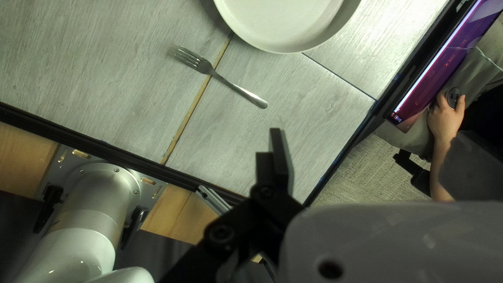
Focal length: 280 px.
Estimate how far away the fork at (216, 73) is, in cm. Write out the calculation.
Real size: about 17.8 cm
Opposite edges: (176, 50), (267, 103)
Apparent size = sqrt((267 - 176)^2 + (103 - 50)^2) = 105 px
Depth = focal length * real size / apparent size = 280 * 17.8 / 105 = 47.5 cm
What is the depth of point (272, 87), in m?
0.501
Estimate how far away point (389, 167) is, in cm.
160.1
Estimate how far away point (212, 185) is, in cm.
55.9
